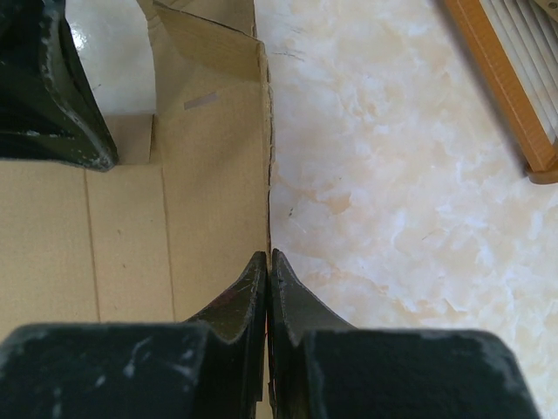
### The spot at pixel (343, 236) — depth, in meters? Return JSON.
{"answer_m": 0.260}

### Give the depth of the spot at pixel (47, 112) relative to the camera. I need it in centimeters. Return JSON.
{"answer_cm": 13.8}

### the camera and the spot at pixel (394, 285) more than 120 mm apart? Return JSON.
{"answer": true}

